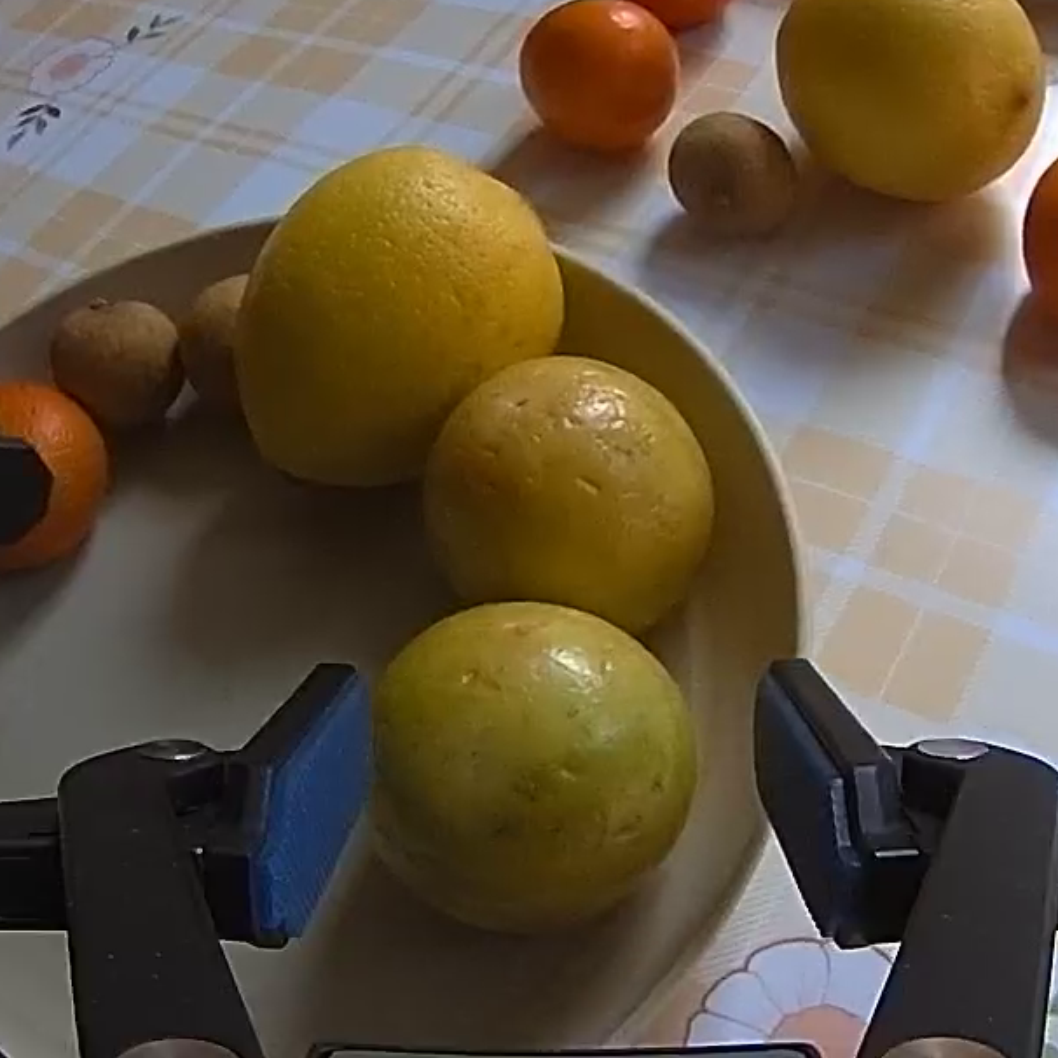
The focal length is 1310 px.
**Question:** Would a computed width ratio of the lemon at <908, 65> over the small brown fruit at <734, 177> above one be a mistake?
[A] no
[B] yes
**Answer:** [A]

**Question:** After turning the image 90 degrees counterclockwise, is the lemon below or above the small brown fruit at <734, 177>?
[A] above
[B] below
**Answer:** [A]

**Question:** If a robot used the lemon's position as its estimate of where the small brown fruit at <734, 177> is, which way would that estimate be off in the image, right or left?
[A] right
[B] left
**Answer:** [A]

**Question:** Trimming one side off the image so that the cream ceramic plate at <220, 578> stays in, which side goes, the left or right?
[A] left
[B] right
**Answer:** [B]

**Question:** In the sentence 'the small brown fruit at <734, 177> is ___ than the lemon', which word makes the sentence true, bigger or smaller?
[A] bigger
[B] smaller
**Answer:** [B]

